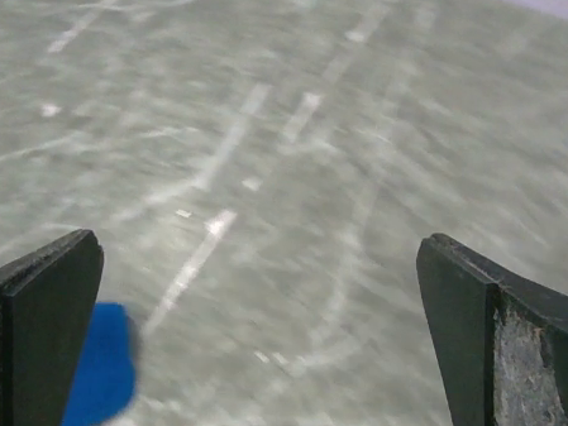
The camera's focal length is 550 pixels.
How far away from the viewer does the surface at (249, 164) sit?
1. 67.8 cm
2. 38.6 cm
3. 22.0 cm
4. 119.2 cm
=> 2.
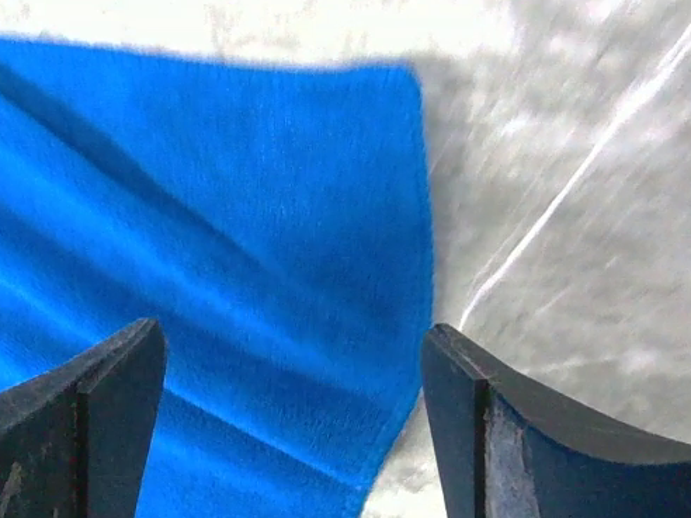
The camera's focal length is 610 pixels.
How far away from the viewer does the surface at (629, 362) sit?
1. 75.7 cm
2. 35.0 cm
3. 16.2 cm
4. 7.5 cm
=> 3.
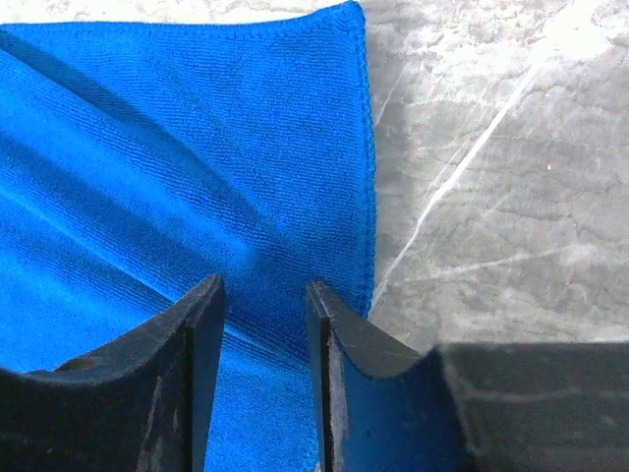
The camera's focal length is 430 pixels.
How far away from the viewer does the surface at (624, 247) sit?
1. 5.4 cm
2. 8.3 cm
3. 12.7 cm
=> 3.
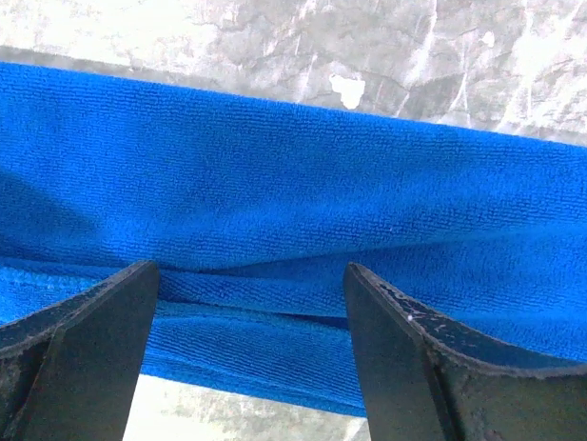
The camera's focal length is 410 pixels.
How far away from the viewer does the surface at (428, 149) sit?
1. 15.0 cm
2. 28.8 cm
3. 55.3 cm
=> 1.
